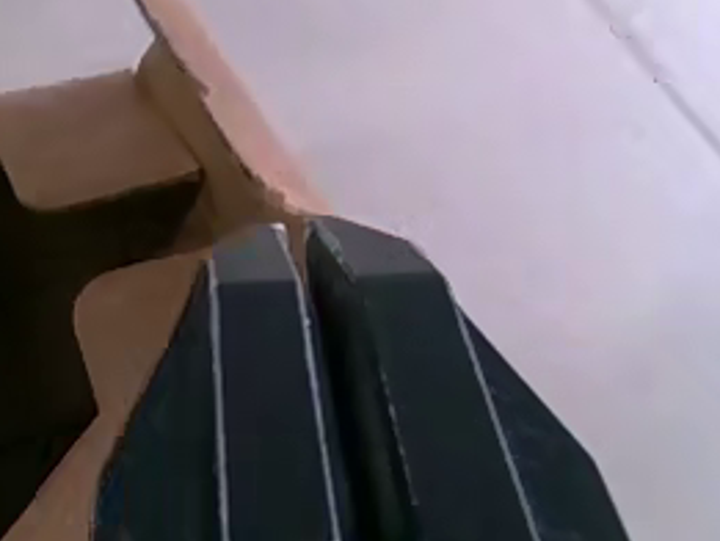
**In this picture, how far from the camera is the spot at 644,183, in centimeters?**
30.0 centimeters.

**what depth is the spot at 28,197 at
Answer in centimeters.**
18.1 centimeters.

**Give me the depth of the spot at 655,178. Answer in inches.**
11.9 inches.

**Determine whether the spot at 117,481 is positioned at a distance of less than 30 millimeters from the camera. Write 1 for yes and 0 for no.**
0

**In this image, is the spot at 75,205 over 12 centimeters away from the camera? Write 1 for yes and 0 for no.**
1

